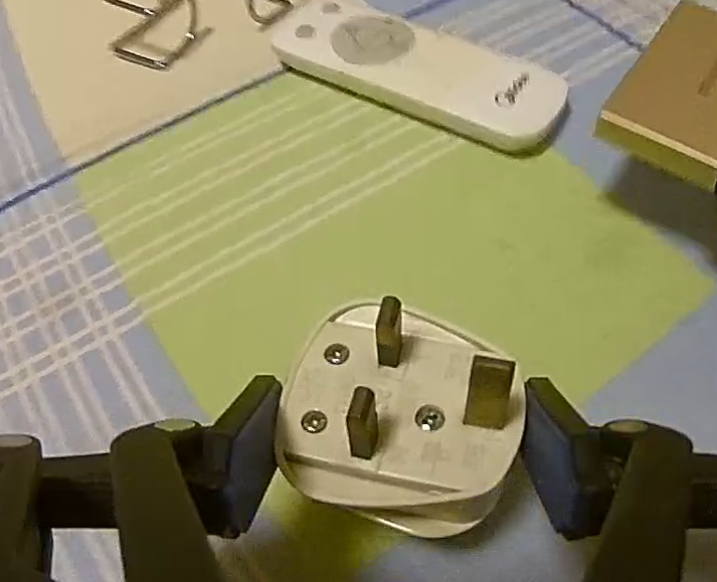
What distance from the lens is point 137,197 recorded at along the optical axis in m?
0.253

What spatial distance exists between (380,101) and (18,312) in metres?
0.149

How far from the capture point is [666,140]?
195mm

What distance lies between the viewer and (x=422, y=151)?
0.259 metres

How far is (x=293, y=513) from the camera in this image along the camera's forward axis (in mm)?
187

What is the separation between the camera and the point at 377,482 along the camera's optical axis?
0.461 ft

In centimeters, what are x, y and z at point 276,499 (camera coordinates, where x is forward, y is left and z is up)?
(18.9, 2.2, -5.4)

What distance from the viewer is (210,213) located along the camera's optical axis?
247 millimetres

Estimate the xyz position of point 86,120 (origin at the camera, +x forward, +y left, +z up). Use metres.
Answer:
(0.277, 0.108, 0.065)

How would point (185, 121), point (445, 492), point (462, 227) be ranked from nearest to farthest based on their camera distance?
point (445, 492)
point (462, 227)
point (185, 121)

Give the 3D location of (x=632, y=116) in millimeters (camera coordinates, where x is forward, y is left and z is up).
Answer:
(201, -78, 49)

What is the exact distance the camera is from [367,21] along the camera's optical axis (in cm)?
28.2

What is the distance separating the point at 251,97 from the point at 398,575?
7.29 inches

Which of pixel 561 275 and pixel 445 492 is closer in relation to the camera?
pixel 445 492

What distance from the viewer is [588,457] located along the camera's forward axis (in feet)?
0.364

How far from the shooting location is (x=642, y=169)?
249 mm

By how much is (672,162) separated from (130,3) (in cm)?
25.3

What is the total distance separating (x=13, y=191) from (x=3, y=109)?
2.04 inches

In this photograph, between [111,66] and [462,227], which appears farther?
[111,66]

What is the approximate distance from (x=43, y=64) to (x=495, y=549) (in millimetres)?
266

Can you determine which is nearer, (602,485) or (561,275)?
(602,485)

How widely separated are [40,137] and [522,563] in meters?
0.230

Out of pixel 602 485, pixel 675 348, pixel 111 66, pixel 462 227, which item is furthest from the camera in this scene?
pixel 111 66
